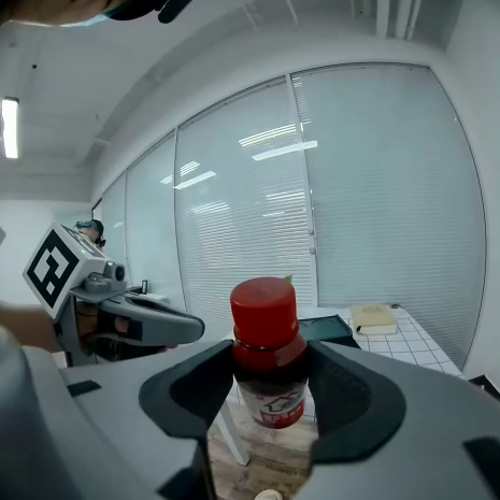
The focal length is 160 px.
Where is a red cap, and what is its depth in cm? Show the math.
Position in the image: (262, 302)
Edges: (233, 315), (295, 310)
Span in pixels = sqrt((295 - 233)^2 + (315 - 310)^2) = 62 px
True span ≈ 3.5 cm
Distance from the camera = focal length * true span / span in pixels = 160 * 3.5 / 62 = 9.0 cm
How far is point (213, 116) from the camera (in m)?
1.039
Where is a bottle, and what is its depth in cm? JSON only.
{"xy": [270, 348], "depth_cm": 8.7}
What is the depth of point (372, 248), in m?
0.776
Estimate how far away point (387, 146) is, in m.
0.667
